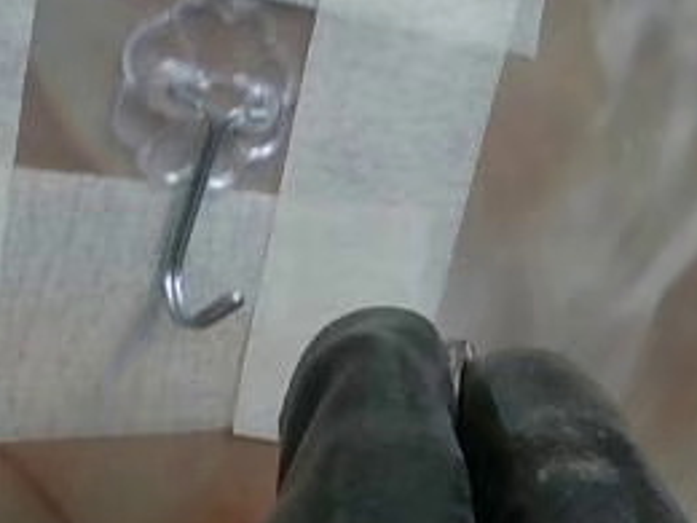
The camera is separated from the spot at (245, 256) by 138 mm.
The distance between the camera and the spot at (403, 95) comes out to 142 mm.
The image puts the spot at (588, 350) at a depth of 186 mm.
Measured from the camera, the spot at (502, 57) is 150 mm away.
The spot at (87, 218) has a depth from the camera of 124 mm.
